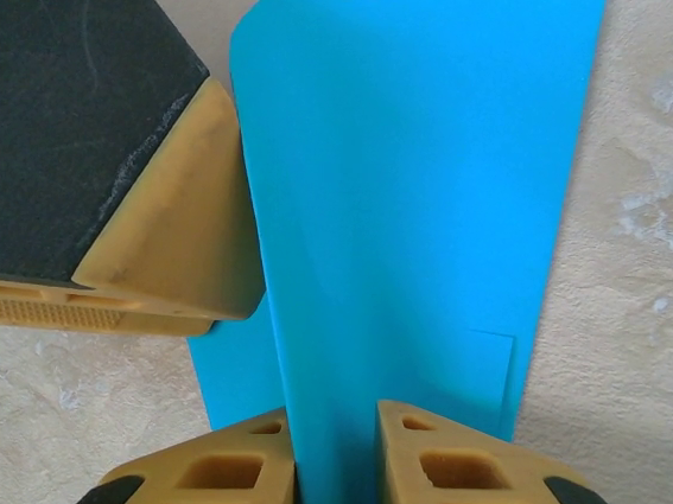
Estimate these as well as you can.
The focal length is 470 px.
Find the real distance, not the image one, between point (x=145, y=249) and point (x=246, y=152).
approx. 2.7 centimeters
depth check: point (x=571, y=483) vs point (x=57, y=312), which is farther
point (x=57, y=312)
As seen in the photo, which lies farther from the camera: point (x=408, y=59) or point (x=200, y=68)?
point (x=408, y=59)
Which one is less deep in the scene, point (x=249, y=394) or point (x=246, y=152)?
point (x=246, y=152)
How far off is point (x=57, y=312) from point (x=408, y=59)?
approx. 10.7 centimeters
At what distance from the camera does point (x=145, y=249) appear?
approx. 6.2 centimeters
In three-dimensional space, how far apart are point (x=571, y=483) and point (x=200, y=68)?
approx. 7.8 centimeters
